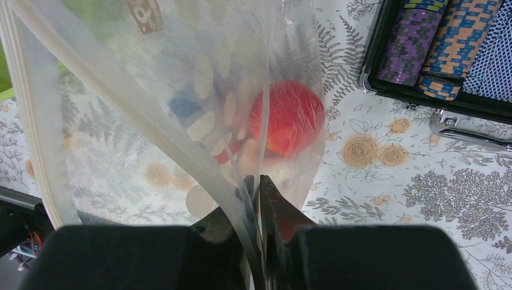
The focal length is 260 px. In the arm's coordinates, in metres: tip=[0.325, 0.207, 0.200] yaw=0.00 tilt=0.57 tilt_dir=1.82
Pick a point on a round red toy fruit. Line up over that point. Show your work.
Round red toy fruit: pixel (290, 125)
Where the gripper would land: (282, 113)
Gap right in the image ≈ 0.013 m
Gap up in the image ≈ -0.003 m
Image right, in the arm's axes = (cos(yaw), sin(yaw)) = (cos(0.00), sin(0.00)) = (1.000, 0.000)
Image up, in the arm's axes = (-sin(yaw), cos(yaw)) = (0.000, 1.000)
Move = gap right · image right + gap up · image up = 0.013 · (1.000, 0.000) + (-0.003) · (0.000, 1.000) = (0.013, -0.003) m
New position = tip + move = (0.325, 0.207) + (0.013, -0.003) = (0.338, 0.204) m
Distance to move = √(0.013² + (-0.003)²) = 0.013 m
Lined up to begin with (within 0.02 m)? 0.013 < 0.02, so yes
